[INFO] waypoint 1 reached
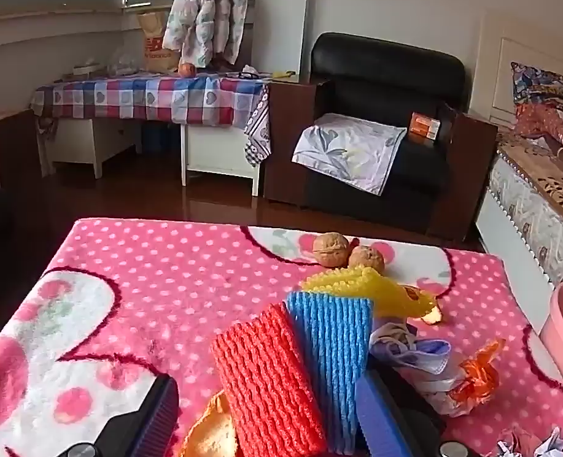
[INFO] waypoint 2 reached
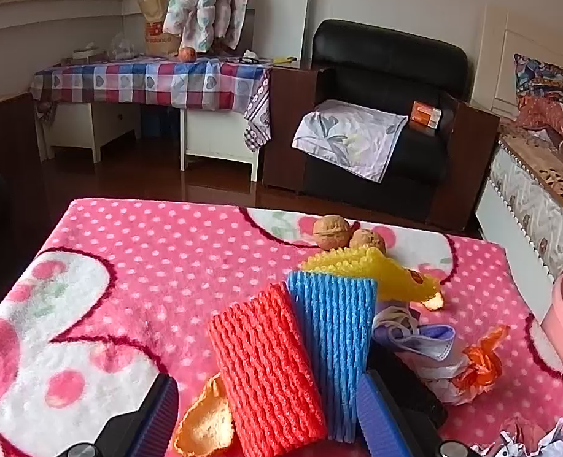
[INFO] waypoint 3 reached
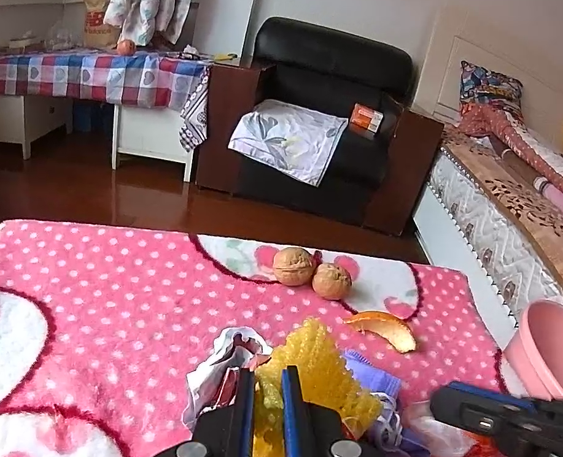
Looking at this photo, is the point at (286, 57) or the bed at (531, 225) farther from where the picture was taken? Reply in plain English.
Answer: The point at (286, 57) is more distant.
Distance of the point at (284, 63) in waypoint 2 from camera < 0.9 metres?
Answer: no
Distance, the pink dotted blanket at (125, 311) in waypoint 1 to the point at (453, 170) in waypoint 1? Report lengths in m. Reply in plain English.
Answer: That's roughly 1.4 metres.
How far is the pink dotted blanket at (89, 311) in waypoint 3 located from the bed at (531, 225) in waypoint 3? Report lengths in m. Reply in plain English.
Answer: roughly 0.9 metres
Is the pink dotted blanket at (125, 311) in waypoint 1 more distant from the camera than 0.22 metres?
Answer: yes
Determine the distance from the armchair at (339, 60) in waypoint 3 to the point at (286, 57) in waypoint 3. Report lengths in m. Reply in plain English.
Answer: That's roughly 0.3 metres.
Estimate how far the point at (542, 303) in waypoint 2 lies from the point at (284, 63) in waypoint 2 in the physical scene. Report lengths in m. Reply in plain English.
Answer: Estimated: 1.4 metres.
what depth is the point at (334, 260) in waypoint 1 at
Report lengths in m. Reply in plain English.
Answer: Roughly 0.4 metres.
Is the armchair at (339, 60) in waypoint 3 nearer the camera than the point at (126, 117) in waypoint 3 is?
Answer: no
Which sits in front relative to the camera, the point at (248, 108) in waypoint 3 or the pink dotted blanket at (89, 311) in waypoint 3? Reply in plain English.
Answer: The pink dotted blanket at (89, 311) in waypoint 3, I think.
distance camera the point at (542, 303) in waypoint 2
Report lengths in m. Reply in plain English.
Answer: 0.8 metres, roughly.
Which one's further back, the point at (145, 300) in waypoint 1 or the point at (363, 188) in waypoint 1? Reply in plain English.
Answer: Farther: the point at (363, 188) in waypoint 1
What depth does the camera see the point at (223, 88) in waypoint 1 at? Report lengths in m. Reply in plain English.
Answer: About 1.5 metres from the camera.
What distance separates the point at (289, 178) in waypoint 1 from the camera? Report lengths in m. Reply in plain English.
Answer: The camera is 1.6 metres from the point at (289, 178) in waypoint 1.
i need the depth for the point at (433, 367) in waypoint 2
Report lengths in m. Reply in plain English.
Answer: Depth: 0.2 metres.
